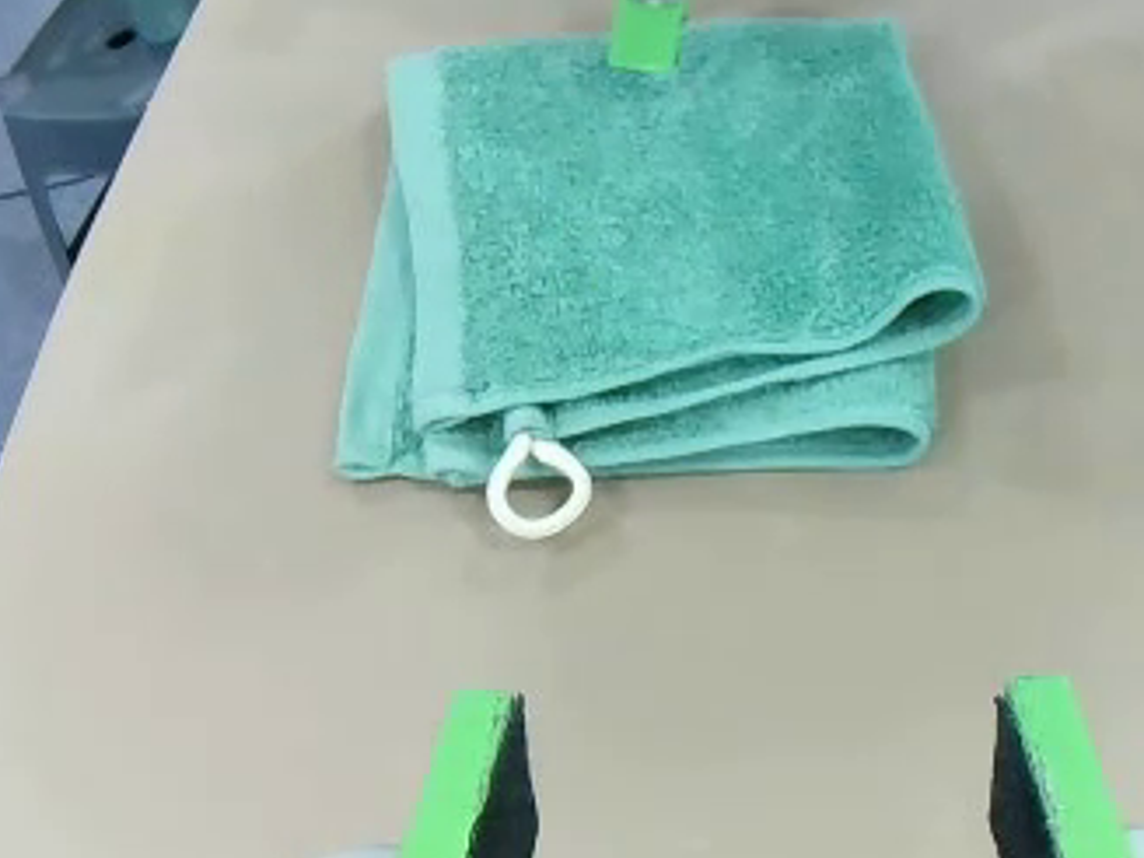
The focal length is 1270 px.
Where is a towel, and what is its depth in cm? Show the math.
Position in the image: (708, 267)
Edges: (370, 263), (968, 238)
Size in pixels = √((968 − 370)² + (263 − 238)²) = 599 px
True size ≈ 20.0 cm
Distance from the camera = focal length × true size / size in pixels = 1270 × 20.0 / 599 = 42.4 cm
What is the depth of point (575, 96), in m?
0.437
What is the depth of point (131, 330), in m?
0.409
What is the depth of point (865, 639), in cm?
34.0
